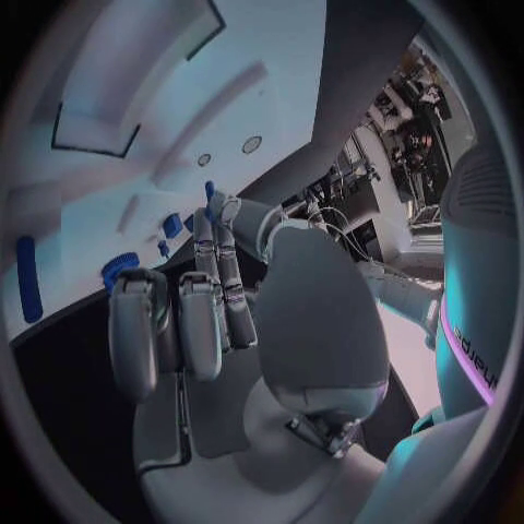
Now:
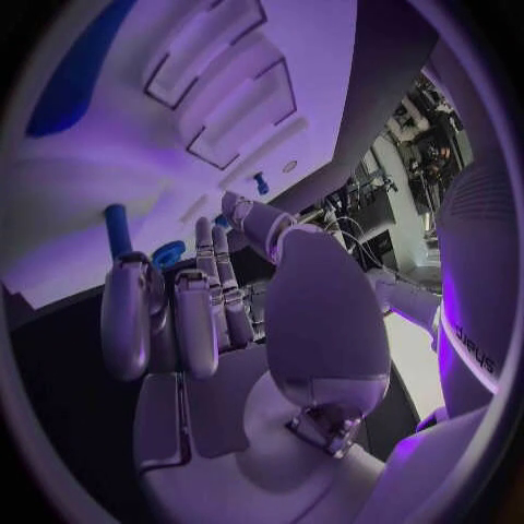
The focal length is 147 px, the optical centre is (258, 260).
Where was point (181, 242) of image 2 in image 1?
[134, 253]
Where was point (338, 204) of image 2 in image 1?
[321, 195]
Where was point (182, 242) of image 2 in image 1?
[135, 253]
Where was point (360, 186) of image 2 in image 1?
[343, 175]
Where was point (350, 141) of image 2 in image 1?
[334, 116]
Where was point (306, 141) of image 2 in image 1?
[271, 106]
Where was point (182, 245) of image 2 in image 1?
[134, 256]
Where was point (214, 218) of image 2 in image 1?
[162, 222]
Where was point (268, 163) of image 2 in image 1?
[214, 139]
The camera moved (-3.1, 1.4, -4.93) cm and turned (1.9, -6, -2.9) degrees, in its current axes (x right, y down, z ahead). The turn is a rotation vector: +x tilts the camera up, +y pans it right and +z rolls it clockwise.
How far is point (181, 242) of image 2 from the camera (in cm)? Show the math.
Same point in image 1: (134, 253)
Lens distortion: too large to triangulate
Depth ≈ 23.7 cm
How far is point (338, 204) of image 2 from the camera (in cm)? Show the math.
Same point in image 1: (321, 195)
Lens distortion: too large to triangulate
Depth ≈ 80.3 cm
